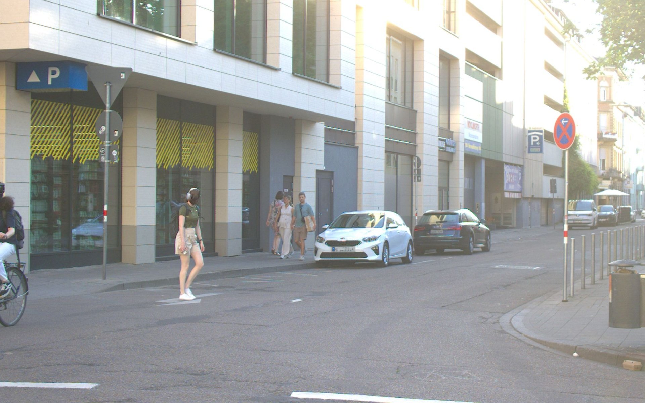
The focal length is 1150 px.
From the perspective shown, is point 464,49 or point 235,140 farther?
point 464,49

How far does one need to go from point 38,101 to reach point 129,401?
526 inches

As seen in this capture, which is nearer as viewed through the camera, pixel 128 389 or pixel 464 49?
pixel 128 389

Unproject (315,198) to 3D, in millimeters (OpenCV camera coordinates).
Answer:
(-126, 21, 30014)

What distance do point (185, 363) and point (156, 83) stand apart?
13870 mm

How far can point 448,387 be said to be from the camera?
32.7 feet

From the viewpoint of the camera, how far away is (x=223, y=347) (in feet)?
40.3

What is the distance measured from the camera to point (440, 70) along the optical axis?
48490 millimetres

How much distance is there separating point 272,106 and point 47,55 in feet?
34.9

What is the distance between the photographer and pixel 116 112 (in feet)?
80.1

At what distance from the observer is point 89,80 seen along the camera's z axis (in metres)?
20.6

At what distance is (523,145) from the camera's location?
6846cm

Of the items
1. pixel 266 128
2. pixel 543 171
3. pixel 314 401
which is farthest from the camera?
pixel 543 171

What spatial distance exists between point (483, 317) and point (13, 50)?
8797 millimetres

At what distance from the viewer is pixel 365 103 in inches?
1569

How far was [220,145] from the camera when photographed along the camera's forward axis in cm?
2954

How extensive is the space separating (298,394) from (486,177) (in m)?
52.2

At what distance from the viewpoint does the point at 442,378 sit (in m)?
10.6

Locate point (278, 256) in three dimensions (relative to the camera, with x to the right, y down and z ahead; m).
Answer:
(-1.10, 1.57, 30.63)

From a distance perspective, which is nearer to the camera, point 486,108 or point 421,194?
point 421,194

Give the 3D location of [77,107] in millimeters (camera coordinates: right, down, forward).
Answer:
(-4848, -1786, 23017)

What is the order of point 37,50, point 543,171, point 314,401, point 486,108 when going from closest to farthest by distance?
point 314,401
point 37,50
point 486,108
point 543,171

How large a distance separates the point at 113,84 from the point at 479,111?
38.0 metres
